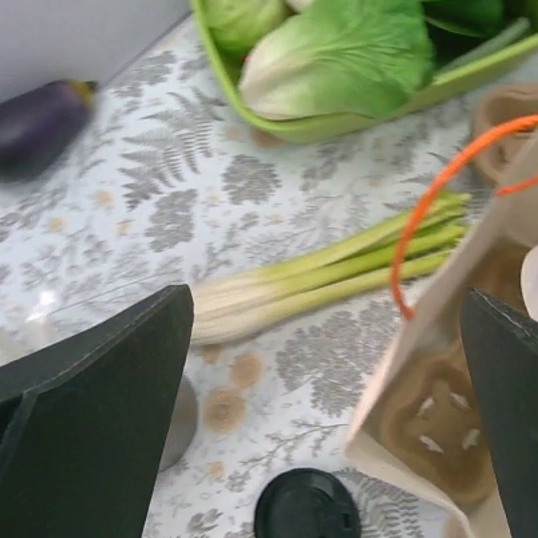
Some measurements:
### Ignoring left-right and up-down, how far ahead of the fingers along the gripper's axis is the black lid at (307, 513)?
approximately 21 millimetres

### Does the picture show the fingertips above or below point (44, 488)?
above

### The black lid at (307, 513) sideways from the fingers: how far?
left by 19 millimetres

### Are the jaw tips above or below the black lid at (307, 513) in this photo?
above

